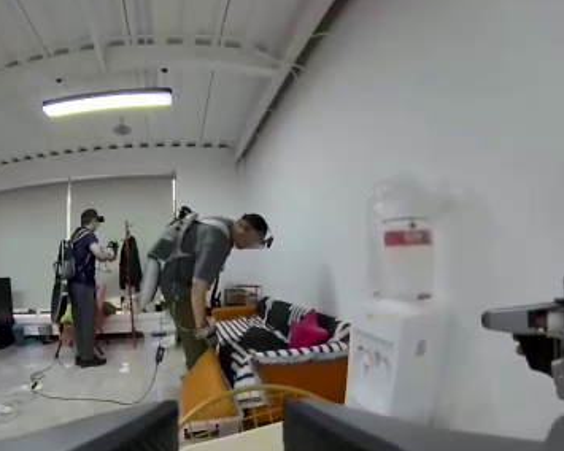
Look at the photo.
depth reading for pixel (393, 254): 2.9 ft
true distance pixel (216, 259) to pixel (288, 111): 5.6 ft
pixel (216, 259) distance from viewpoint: 4.7 ft
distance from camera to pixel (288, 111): 7.8 ft
